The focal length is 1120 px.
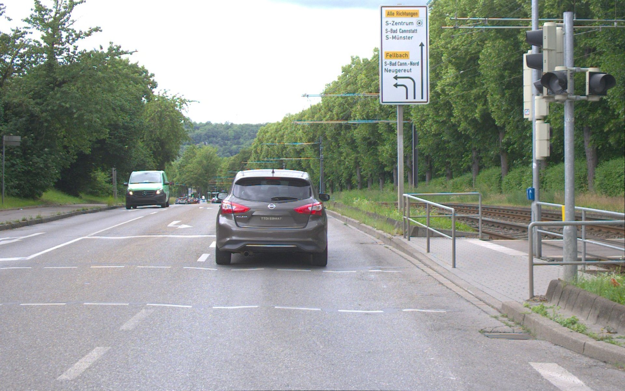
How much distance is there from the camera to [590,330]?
1031 cm

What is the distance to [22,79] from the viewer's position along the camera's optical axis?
5424cm

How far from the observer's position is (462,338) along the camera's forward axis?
1082cm

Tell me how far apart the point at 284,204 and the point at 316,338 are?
6.38 meters

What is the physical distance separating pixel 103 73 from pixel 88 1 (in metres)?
4.03

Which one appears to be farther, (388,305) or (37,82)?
(37,82)

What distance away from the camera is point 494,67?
5437cm

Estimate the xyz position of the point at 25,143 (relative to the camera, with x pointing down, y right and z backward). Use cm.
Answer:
(-184, -1102, -4321)

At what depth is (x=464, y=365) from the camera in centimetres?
904

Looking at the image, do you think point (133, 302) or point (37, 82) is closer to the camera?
point (133, 302)

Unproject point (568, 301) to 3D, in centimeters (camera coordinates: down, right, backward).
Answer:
(115, 271, -1173)

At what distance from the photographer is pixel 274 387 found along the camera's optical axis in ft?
26.1

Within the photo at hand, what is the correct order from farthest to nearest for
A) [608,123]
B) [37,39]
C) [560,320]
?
[37,39] → [608,123] → [560,320]

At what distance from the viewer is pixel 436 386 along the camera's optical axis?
8.22 metres

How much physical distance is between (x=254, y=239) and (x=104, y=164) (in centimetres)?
5484

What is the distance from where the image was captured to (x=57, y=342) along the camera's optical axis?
9.71m

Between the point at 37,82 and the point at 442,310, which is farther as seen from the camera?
the point at 37,82

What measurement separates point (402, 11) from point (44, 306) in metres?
17.8

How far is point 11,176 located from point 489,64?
2761cm

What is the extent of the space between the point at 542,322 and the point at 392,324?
155 centimetres

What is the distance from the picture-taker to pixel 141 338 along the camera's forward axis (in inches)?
403

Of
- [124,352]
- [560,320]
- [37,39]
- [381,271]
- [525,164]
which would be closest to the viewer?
[124,352]

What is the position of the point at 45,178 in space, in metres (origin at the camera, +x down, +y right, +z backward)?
(-0.61, -12.07, -50.71)
